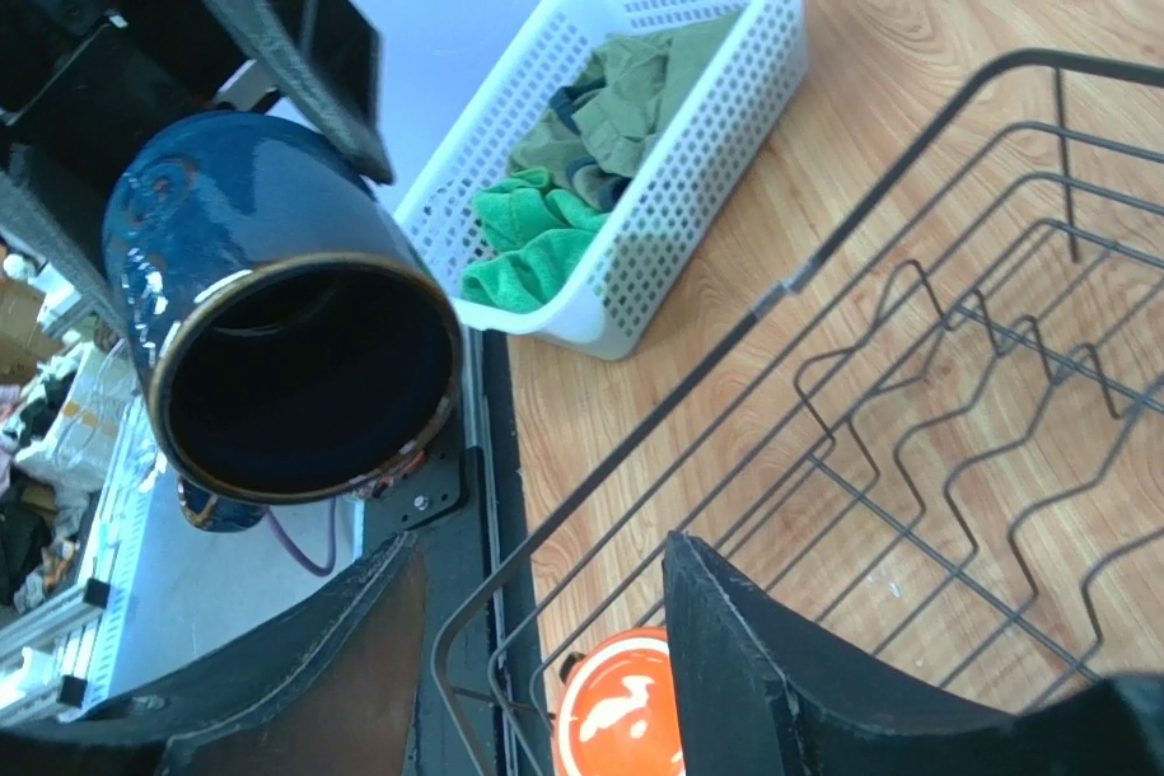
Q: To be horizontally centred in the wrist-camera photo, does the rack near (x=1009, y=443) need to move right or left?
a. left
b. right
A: a. left
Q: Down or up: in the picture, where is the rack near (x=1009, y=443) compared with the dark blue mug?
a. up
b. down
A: b. down
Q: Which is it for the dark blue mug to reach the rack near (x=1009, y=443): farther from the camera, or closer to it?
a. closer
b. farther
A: b. farther
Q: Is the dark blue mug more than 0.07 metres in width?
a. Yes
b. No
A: b. No
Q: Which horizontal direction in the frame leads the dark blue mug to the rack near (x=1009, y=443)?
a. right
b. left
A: a. right
